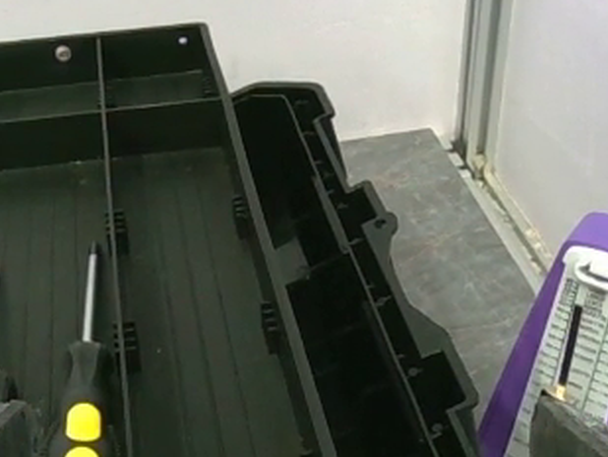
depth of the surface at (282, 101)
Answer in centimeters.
Its depth is about 50 cm.
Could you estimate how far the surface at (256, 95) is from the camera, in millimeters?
519 mm from the camera.
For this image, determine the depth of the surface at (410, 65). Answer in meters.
Looks like 0.78 m.
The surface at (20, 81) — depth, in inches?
18 in from the camera.
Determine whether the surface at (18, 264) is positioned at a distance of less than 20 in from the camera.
yes
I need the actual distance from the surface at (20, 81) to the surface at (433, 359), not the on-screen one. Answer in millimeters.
Somewhere around 275 mm.
